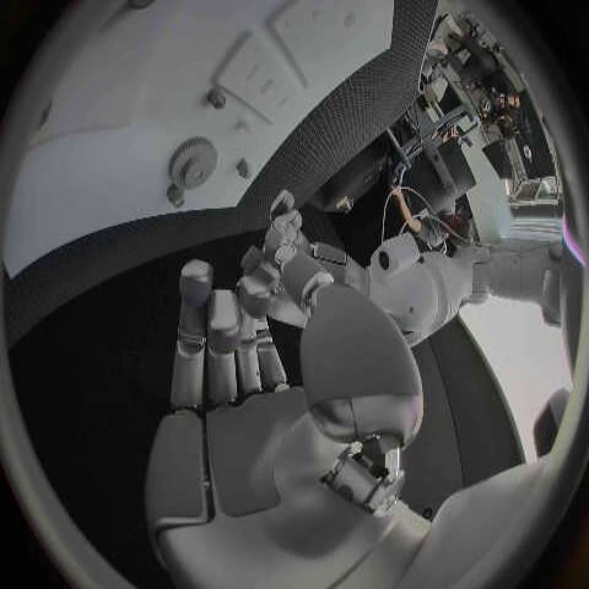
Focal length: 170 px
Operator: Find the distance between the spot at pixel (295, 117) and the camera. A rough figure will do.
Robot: ~201 millimeters
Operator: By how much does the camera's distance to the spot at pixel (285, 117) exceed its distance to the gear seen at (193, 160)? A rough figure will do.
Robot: ~46 millimeters
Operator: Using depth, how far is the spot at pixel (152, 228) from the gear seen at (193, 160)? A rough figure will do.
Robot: ~118 millimeters
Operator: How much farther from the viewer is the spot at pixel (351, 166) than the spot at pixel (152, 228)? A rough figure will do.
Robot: ~932 millimeters
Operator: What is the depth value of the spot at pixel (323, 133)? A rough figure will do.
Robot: ~285 millimeters
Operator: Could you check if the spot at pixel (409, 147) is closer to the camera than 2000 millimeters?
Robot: Yes
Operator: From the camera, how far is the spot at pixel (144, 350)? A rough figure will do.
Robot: ~376 millimeters
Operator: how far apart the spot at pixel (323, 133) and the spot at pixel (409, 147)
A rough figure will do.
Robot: ~949 millimeters
